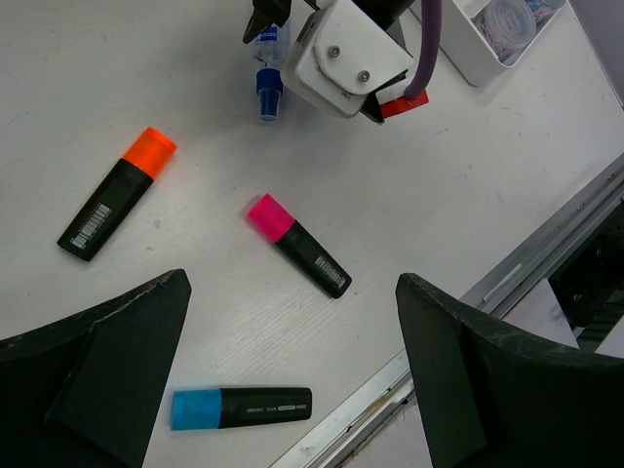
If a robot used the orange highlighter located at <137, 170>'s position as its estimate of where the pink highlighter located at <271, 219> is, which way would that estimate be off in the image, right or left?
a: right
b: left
b: left

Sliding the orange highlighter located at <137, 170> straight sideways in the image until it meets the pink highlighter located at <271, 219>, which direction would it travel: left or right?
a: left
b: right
b: right

